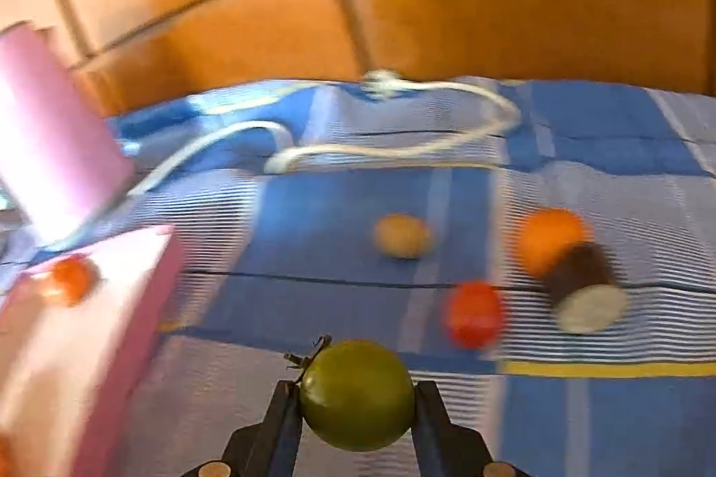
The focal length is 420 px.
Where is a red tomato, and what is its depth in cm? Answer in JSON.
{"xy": [472, 313], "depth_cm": 17.5}
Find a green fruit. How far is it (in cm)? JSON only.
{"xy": [354, 390], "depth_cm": 10.8}
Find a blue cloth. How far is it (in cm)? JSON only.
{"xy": [712, 369], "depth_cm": 13.6}
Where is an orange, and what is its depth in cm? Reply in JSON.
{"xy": [549, 232], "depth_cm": 18.4}
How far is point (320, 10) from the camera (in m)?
0.374
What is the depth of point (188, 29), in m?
0.410
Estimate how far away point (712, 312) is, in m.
0.155
